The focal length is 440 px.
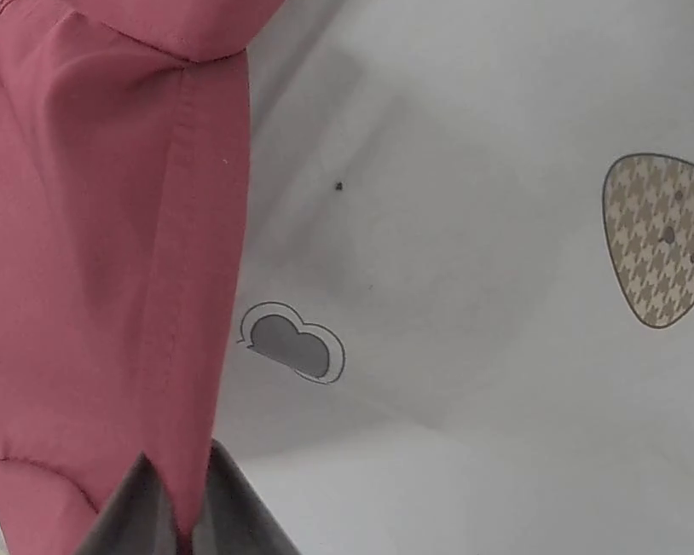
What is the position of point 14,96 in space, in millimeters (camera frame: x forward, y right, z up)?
(163, -159, 89)

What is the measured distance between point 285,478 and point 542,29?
0.706 ft

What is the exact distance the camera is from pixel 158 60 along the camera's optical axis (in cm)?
12.6

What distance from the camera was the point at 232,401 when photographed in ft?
0.67

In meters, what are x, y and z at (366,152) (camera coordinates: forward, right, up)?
(0.163, 0.008, 0.045)

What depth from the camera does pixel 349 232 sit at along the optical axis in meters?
0.17

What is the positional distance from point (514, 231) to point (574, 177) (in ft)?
0.09

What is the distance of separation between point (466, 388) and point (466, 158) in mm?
86

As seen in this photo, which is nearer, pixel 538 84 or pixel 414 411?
pixel 538 84

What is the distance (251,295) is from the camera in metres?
0.19

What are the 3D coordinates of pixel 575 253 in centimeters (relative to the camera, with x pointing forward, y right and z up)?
(15.9, 8.2, 0.7)

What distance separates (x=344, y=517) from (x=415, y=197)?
0.15m

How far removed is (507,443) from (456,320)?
56 millimetres

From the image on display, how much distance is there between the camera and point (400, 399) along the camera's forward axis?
18.7cm

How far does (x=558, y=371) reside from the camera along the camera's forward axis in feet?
0.56

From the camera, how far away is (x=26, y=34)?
0.15 metres

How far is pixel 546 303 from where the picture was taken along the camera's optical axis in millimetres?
166

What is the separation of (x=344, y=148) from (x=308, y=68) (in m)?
0.03

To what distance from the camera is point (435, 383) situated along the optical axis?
18.2 centimetres

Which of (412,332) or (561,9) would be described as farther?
(412,332)

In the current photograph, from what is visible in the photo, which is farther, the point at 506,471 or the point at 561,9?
the point at 506,471
